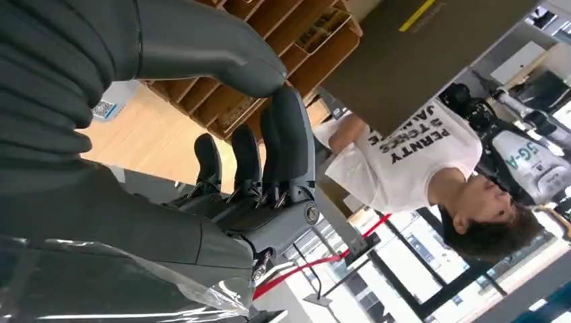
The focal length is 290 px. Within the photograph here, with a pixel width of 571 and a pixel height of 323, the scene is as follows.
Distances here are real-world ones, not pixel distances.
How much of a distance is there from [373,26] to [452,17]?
0.430 ft

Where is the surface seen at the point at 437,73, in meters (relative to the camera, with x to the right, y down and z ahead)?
(0.194, -0.115, 0.372)

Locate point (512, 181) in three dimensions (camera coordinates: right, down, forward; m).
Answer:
(1.327, 0.106, 1.695)

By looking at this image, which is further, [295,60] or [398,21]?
[398,21]

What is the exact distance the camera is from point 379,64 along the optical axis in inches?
17.55

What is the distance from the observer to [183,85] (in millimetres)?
297

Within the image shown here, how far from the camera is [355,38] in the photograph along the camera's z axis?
33.1 cm

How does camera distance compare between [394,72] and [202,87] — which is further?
[394,72]

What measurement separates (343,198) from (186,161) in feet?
7.547

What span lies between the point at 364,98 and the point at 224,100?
21.4 cm

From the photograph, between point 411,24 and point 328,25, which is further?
point 411,24

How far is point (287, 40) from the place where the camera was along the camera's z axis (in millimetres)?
308

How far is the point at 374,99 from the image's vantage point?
415 mm

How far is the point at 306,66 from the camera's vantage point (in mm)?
348

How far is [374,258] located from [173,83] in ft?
16.969

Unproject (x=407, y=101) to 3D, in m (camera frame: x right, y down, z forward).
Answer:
(0.158, -0.081, 0.379)

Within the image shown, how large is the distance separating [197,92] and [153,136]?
17.1 cm

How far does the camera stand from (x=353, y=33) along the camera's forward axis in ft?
1.091

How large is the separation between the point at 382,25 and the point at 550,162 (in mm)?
1679

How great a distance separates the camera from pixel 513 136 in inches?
67.14

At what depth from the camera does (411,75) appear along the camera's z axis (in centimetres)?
39.6
